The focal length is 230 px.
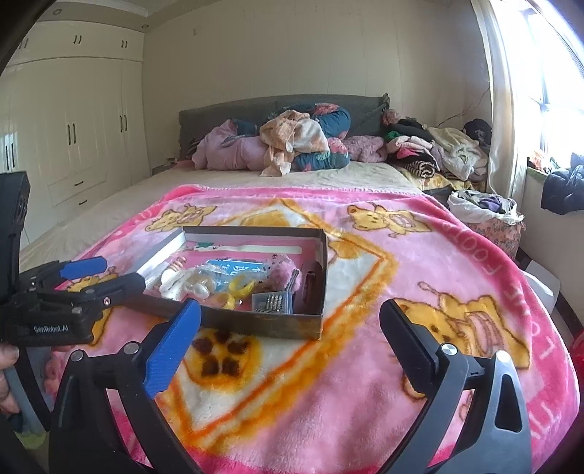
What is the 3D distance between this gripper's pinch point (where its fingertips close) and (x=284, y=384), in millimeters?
118

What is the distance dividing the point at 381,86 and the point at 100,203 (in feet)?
8.54

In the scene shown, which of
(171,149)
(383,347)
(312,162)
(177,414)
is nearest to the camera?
(177,414)

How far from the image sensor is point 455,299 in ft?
0.85

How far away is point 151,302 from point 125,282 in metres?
0.14

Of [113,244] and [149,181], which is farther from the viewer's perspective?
[149,181]

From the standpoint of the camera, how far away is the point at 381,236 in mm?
449

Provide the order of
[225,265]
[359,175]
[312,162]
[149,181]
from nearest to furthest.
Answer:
[225,265], [359,175], [312,162], [149,181]

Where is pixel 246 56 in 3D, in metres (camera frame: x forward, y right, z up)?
(1.796, -0.477, 1.983)

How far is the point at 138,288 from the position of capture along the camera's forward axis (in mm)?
134

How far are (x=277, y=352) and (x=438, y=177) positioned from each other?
1624mm

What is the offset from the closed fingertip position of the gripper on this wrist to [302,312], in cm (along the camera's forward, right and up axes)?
(12.3, 1.4, -4.8)

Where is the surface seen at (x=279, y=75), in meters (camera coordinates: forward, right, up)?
(1.876, -0.108, 1.703)

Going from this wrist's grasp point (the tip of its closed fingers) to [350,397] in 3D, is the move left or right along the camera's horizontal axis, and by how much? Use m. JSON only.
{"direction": "right", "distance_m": 0.054}

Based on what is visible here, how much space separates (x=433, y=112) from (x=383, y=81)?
621 millimetres

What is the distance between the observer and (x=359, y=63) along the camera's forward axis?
66.26 inches

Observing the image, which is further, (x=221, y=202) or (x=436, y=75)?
(x=436, y=75)

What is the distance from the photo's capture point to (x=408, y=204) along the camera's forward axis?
623 millimetres

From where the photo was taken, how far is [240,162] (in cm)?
132.3

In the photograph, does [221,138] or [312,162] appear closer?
[312,162]

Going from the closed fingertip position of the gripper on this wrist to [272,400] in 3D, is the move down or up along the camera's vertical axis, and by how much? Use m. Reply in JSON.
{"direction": "down", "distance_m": 0.113}

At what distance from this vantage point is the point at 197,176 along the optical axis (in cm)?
132.1

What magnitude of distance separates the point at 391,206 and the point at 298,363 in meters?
0.56

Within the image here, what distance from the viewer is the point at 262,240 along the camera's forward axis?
43.5 centimetres

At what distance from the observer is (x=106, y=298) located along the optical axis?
0.343ft

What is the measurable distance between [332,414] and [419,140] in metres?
1.73

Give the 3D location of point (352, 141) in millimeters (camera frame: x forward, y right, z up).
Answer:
(1575, 482, 761)
